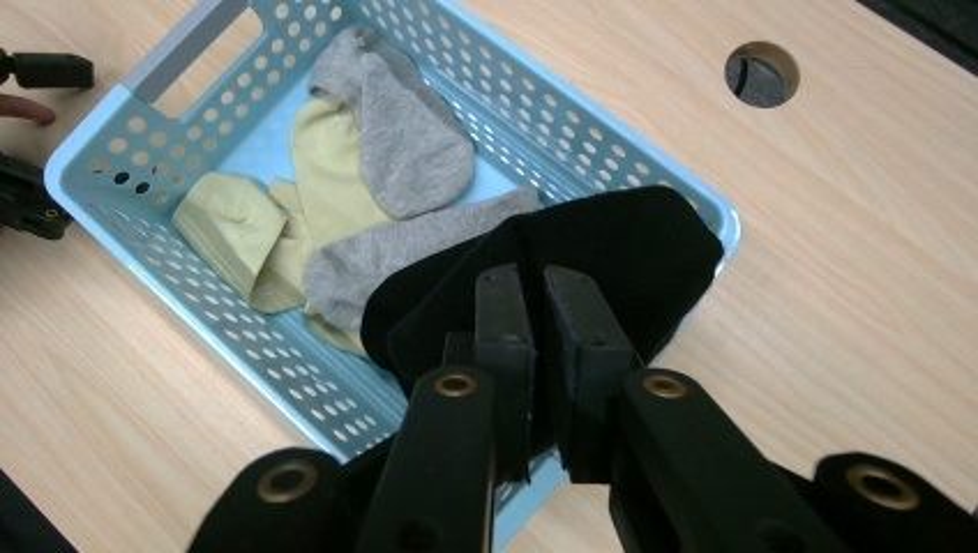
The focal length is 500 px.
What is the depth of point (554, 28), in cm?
35.0
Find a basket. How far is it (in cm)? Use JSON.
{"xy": [128, 167], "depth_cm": 28.5}
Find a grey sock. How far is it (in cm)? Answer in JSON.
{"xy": [418, 153], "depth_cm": 32.5}
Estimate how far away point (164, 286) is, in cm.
24.4
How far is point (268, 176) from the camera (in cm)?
33.7
